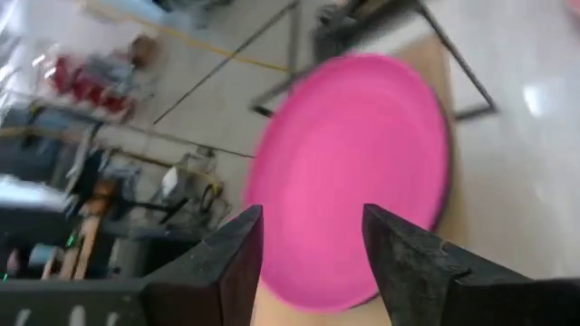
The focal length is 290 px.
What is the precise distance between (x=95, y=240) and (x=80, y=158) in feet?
2.113

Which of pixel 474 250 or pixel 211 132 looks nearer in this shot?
pixel 474 250

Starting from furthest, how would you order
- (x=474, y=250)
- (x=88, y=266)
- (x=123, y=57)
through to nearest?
(x=123, y=57) > (x=88, y=266) > (x=474, y=250)

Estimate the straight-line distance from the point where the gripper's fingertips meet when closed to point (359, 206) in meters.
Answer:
0.102

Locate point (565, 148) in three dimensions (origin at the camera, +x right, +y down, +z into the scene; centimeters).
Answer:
(24.4, -1.6, 25.9)

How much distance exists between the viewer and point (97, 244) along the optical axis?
2094 millimetres

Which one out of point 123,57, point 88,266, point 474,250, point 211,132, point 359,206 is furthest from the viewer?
point 123,57

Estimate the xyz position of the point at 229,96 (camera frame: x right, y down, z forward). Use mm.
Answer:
(-588, -650, 2758)

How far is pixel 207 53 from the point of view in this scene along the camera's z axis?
132.40 inches

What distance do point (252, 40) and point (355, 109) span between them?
2.797 meters

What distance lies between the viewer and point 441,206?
150 mm

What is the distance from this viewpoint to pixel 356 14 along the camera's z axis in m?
0.492

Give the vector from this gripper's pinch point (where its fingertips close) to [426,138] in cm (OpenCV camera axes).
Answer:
(6.8, -3.5, 6.1)

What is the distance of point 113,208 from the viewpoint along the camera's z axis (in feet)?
8.543

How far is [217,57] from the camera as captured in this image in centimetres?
311.0

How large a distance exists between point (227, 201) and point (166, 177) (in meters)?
1.045

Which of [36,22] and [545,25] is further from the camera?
[36,22]

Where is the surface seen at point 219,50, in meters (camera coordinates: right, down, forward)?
(-0.799, -1.270, 3.218)

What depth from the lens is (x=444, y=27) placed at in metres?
0.379

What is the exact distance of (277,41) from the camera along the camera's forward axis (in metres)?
2.393

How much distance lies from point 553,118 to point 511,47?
0.094 m

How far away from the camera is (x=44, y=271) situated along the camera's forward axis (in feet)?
7.291

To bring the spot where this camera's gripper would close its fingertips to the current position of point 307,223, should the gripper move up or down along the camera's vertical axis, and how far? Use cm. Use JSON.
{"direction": "down", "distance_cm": 2.7}

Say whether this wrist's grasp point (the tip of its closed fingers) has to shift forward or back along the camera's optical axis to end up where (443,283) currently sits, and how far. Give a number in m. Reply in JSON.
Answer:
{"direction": "back", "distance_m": 0.049}

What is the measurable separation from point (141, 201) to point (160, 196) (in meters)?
0.308

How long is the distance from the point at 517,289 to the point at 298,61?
221.5cm

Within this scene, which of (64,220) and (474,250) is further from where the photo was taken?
(64,220)
